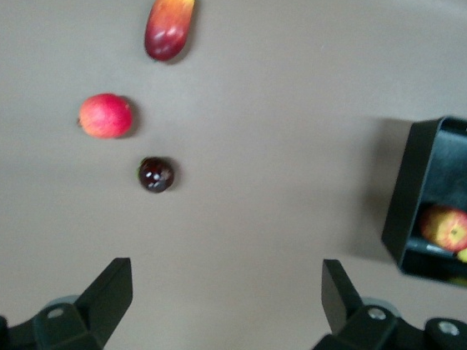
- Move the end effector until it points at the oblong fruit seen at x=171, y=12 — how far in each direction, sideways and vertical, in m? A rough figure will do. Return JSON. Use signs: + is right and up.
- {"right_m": -0.11, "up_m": 0.25}
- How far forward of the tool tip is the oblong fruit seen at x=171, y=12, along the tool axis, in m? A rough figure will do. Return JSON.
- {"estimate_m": 0.35}
